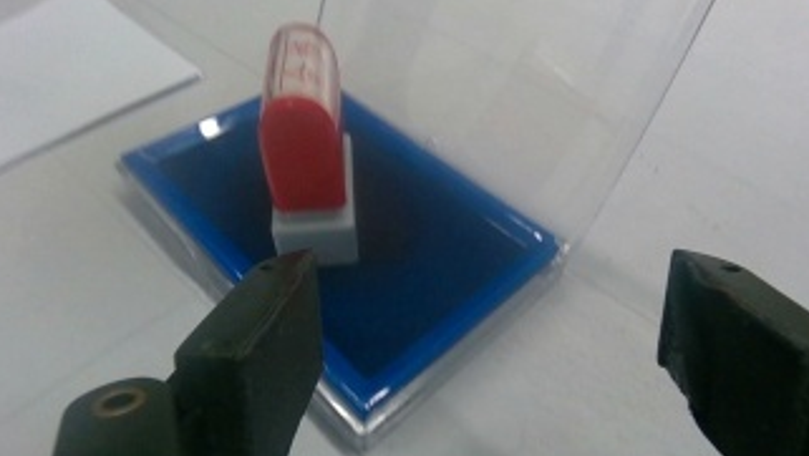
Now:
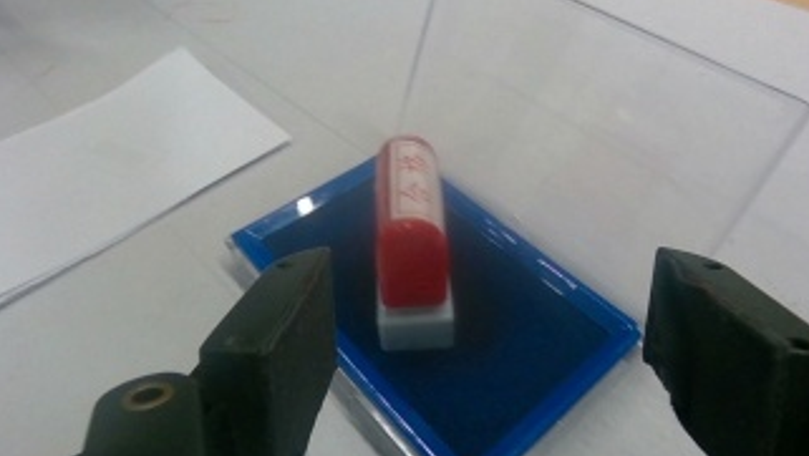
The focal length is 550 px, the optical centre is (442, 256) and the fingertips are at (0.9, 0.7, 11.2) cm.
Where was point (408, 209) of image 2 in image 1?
[292, 88]
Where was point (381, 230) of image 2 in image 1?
[266, 117]
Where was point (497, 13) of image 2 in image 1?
out of view
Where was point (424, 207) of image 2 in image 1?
[312, 89]
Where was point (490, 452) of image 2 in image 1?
[392, 364]
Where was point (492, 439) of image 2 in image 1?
[395, 351]
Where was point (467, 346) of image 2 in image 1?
[372, 259]
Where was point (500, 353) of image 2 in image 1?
[407, 266]
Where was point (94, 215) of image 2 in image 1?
out of view
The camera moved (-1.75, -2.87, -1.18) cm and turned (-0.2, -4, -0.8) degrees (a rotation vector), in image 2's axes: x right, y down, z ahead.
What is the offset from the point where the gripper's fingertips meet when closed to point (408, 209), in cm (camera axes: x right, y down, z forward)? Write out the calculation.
Same point in image 1: (292, 88)
Lens distortion: small
Without the rotation = (292, 88) rotated by (0.2, 4, 0.8) degrees = (335, 87)
Parallax in y = 87 - 209 = -122 px
Pixels from centre = 87 - 256 = -169 px
Depth = (focal length × move down - pixels from centre × move ahead) / parallax = (550 × (-2.87) - (-169) × (-1.18)) / (-122) = (-1578.5 - 199.42) / (-122) = -1777.92 / (-122) = 14.6 cm
Right of the camera = (x - centre x) × depth / focal length = (408 - 442) × 14.6 / 550 = -0.9 cm
Down from the camera = (y - centre y) × depth / focal length = (209 - 256) × 14.6 / 550 = -1.2 cm
From the fingertips = (right, down, depth) - fingertips = (-0.9, -1.2, 14.6) - (0.9, 0.7, 11.2) = (-1.8, -1.9, 3.4) cm
Between the fingers? no
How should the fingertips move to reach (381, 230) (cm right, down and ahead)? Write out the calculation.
Same point in image 1: (266, 117)
Lens distortion: small
Without the rotation = (266, 117) rotated by (0.2, 4, 0.8) degrees = (309, 116)
Parallax in y = 116 - 230 = -114 px
Pixels from centre = 116 - 256 = -140 px
Depth = (focal length × move down - pixels from centre × move ahead) / parallax = (550 × (-2.87) - (-140) × (-1.18)) / (-114) = (-1578.5 - 165.2) / (-114) = -1743.7 / (-114) = 15.3 cm
Right of the camera = (x - centre x) × depth / focal length = (381 - 442) × 15.3 / 550 = -1.7 cm
Down from the camera = (y - centre y) × depth / focal length = (230 - 256) × 15.3 / 550 = -0.7 cm
From the fingertips = (right, down, depth) - fingertips = (-1.7, -0.7, 15.3) - (0.9, 0.7, 11.2) = (-2.6, -1.4, 4.1) cm
Between the fingers? no
